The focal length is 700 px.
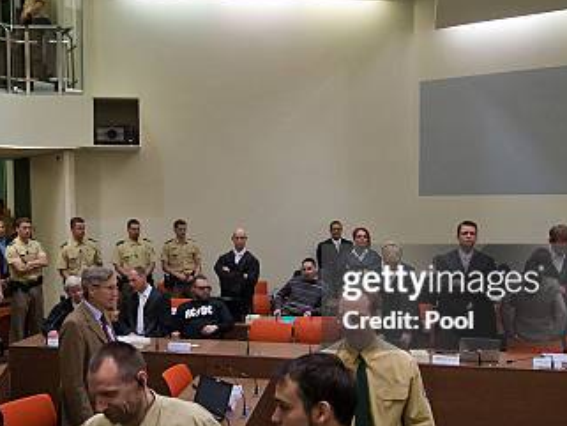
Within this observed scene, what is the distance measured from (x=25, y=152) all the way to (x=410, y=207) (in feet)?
19.0

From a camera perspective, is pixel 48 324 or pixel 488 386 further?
pixel 48 324

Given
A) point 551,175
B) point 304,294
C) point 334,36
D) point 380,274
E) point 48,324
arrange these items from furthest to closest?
1. point 334,36
2. point 304,294
3. point 48,324
4. point 380,274
5. point 551,175

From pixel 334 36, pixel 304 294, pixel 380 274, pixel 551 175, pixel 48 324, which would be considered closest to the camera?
pixel 551 175

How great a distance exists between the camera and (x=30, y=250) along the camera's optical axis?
28.1 feet

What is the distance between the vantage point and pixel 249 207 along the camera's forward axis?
1069 cm

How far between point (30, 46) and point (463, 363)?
7.12 metres

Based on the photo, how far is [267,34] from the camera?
1056 cm

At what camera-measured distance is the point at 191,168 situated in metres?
10.6

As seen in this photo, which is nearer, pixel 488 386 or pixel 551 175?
pixel 551 175

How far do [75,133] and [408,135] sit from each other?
4875mm

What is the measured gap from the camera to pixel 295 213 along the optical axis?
35.0 ft

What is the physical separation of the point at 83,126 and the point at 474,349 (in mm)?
6621

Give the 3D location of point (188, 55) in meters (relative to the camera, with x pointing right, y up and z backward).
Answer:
(-1.46, 2.40, -10.54)

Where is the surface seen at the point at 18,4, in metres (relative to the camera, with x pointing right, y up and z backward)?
(-3.68, 2.90, -9.38)

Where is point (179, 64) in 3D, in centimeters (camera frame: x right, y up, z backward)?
(-159, 227, -1054)

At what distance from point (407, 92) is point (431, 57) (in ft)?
1.98

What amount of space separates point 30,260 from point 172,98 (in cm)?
343

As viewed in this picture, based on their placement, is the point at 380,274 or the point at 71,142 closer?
the point at 380,274

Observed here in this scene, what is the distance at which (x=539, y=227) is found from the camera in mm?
9775

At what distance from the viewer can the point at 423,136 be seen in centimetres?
381

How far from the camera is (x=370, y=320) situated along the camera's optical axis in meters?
3.19

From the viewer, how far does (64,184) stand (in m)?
10.2
